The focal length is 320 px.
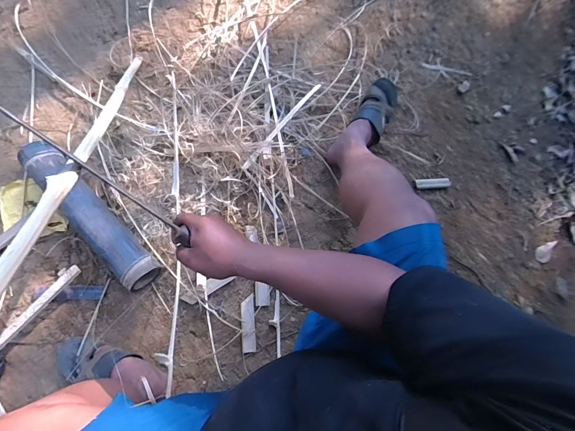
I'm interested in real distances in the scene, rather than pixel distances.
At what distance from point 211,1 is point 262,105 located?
496 millimetres

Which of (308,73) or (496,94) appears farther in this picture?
(496,94)

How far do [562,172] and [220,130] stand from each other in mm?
1179

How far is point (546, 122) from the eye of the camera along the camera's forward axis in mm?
1197

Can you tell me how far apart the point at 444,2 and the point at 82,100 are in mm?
1369

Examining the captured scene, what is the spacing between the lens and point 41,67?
0.986 m

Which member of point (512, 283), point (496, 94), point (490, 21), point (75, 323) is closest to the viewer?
point (75, 323)

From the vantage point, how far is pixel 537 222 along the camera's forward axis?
1.018 meters

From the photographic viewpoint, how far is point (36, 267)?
0.834 m

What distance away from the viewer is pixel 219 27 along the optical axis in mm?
1063

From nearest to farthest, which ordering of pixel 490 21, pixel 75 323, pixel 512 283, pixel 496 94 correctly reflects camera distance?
pixel 75 323, pixel 512 283, pixel 496 94, pixel 490 21

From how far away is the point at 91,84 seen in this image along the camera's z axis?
0.986m

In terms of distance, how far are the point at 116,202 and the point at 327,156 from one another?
61.2 centimetres

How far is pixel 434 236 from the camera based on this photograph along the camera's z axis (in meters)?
0.502

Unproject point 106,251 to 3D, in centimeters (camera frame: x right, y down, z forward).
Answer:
(-43.6, 8.6, 76.4)

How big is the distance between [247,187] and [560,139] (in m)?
1.191

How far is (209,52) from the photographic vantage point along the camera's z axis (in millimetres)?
1032

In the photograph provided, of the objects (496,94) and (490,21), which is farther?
(490,21)

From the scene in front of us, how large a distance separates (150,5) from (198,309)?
1001 mm

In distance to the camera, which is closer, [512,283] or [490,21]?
[512,283]

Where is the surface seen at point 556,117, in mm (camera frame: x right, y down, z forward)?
(1046, -380, 1232)

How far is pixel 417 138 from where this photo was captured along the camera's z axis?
3.337ft

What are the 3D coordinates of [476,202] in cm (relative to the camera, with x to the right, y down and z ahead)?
(59.3, -4.1, 99.2)
